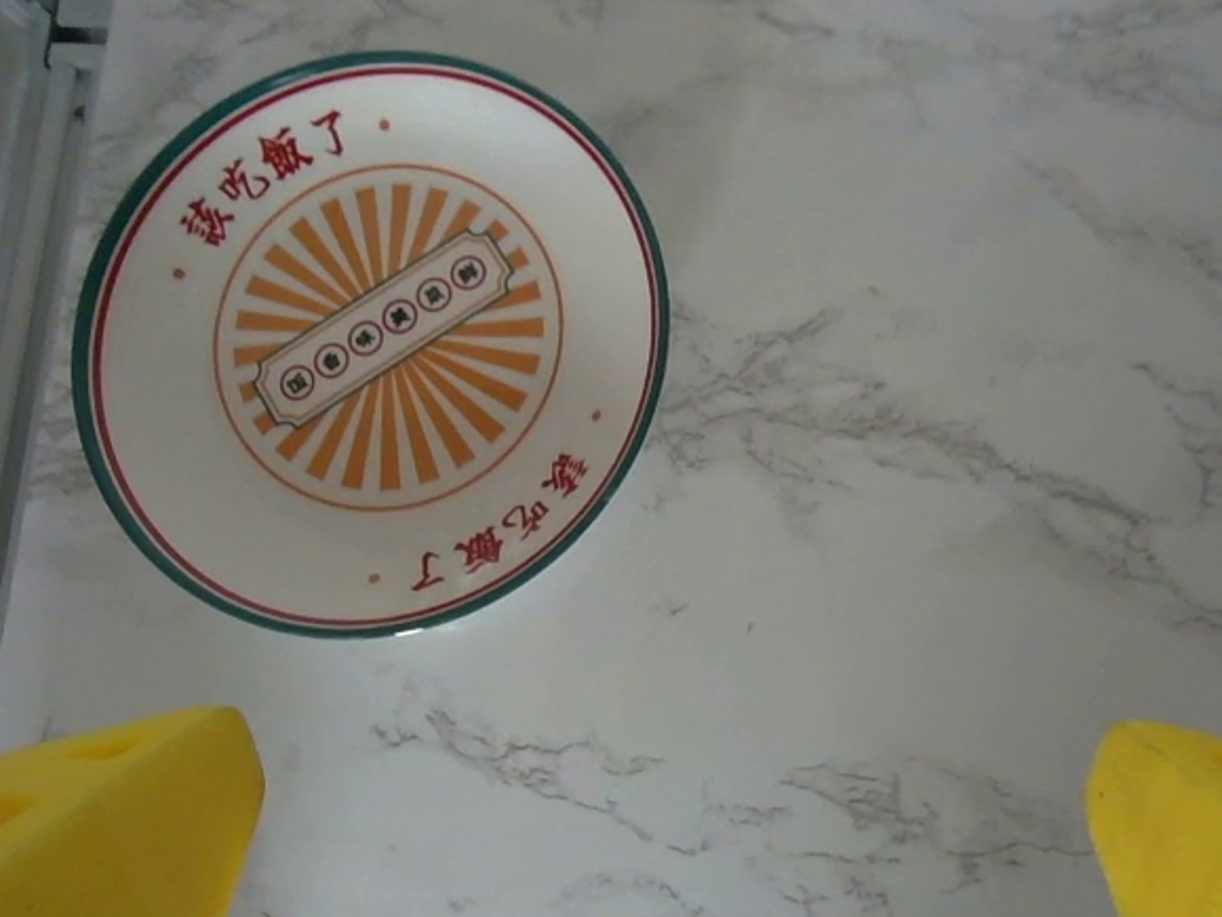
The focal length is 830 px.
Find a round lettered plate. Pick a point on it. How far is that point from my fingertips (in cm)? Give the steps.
Where the fingertips would meet: at (673, 759), depth ~ 9.5 cm
Round lettered plate: at (369, 338), depth ~ 29.0 cm
Ahead = object depth - fingertip depth = 29.0 - 9.5 = 19.5 cm
Right of the fingertips ~ -10.5 cm
Down from the fingertips ~ -8.7 cm
Straight-line distance = sqrt(ahead**2 + right**2 + down**2) = sqrt(19.5**2 + (-10.5)**2 + (-8.7)**2) = 23.8 cm
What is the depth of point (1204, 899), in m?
0.075
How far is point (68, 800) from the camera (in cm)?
7.0
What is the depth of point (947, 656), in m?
0.272
